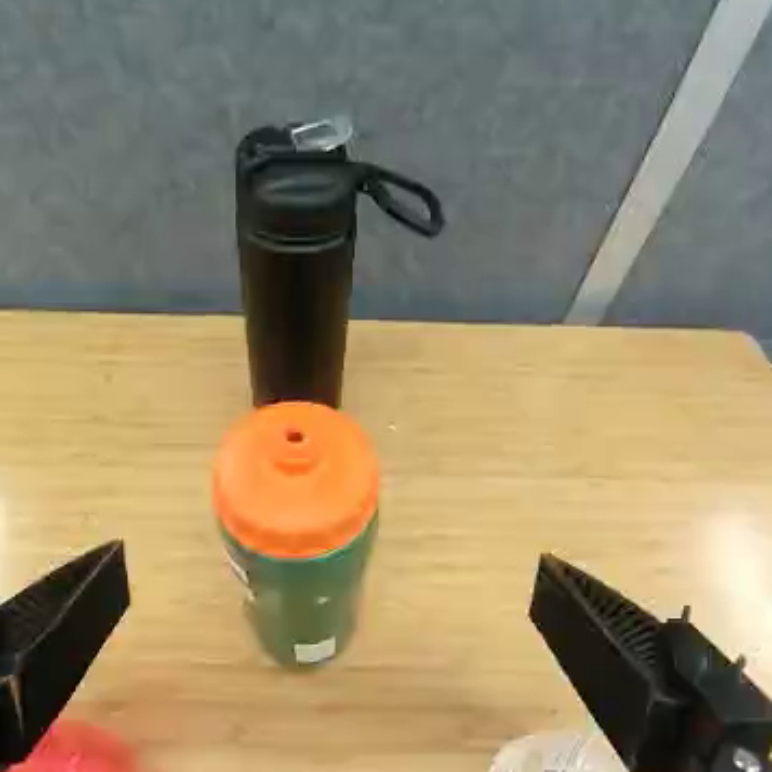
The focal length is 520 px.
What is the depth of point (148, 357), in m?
0.518
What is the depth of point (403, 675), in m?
0.350
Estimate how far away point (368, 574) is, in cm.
39.1
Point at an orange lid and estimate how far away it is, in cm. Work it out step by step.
Pixel: (297, 461)
Edges: (213, 480), (377, 480)
Span in the image = 377 - 213 = 164 px
True span ≈ 6.5 cm
Depth = focal length × true span / span in the image = 520 × 6.5 / 164 = 20.6 cm
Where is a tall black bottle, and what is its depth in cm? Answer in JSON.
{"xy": [301, 184], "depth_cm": 26.4}
